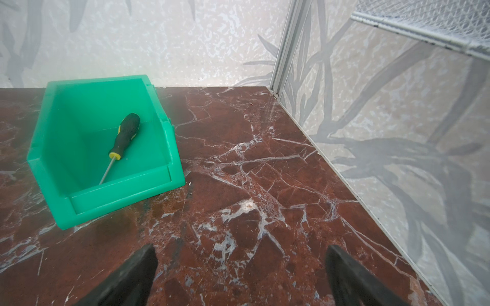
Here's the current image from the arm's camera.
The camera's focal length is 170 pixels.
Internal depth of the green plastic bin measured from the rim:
3.0 inches
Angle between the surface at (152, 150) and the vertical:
88 degrees
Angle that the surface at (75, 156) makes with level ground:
87 degrees
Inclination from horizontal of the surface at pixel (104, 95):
90 degrees
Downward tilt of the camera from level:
44 degrees
